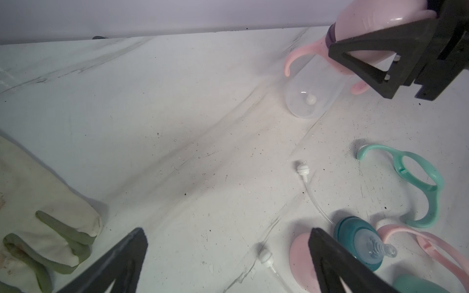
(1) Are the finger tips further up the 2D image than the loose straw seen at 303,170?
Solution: No.
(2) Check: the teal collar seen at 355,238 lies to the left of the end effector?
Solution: No.
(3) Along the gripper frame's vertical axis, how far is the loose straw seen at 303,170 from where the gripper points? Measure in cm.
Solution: 6.8 down
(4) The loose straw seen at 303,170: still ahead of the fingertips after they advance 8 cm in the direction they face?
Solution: Yes.
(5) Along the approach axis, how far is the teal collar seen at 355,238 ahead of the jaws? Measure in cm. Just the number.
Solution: 8.4
